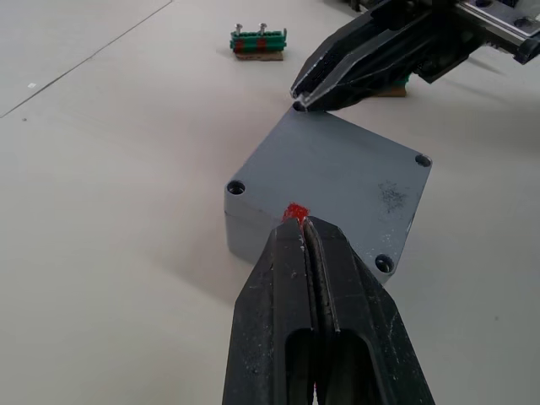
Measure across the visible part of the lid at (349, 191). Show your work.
True span ≈ 7.4 cm
Endpoints: (253, 153), (412, 217)
Apparent span = √((412 − 253)² + (217 − 153)²) = 171 px
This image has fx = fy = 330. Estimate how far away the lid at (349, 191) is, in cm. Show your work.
Distance from the camera = focal length × true span / apparent span = 330 × 7.4 / 171 = 14.3 cm
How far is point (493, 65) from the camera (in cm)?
31.3
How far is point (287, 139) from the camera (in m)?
0.154
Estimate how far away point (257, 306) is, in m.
0.063
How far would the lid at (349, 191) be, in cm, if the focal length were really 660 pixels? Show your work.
Distance from the camera = focal length × true span / apparent span = 660 × 7.4 / 171 = 28.6 cm
